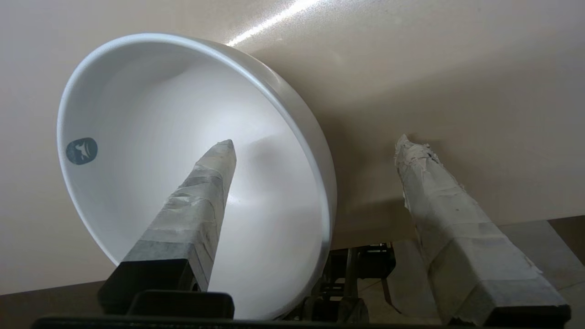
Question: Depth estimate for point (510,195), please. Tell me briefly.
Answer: Maybe 13.1 centimeters.

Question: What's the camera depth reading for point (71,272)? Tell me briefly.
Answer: Estimated at 27.0 centimeters.

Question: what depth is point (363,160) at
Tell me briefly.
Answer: I'd say 14.8 centimeters.

